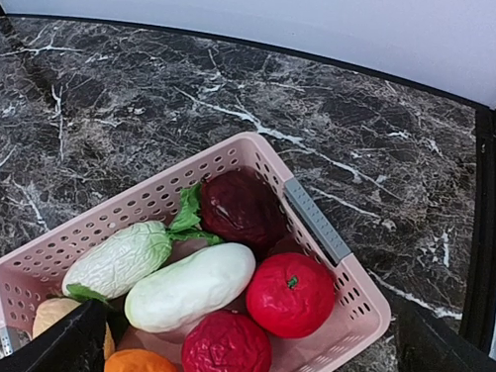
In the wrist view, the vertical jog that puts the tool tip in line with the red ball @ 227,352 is 14.3 cm down.
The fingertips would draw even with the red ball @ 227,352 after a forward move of 7.5 cm.
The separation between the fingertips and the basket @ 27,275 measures 29.2 cm.
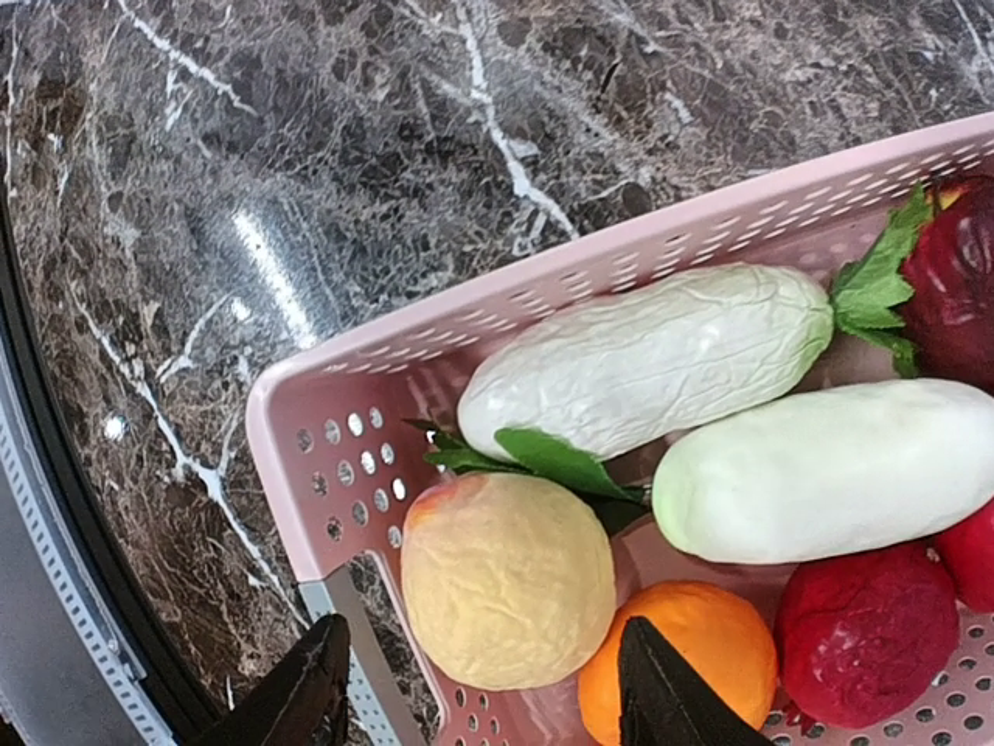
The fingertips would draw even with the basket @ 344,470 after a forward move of 7.7 cm.
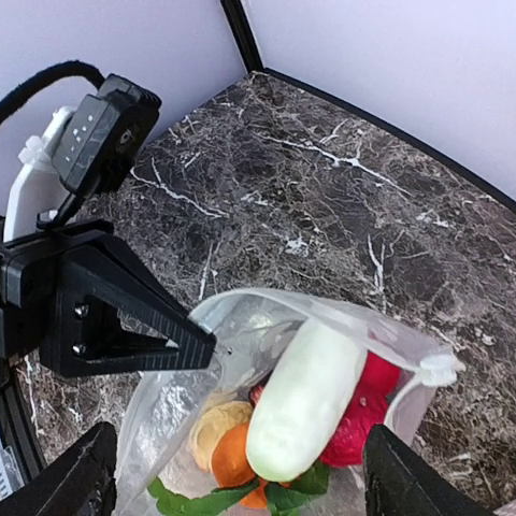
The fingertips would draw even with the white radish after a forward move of 9.9 cm.
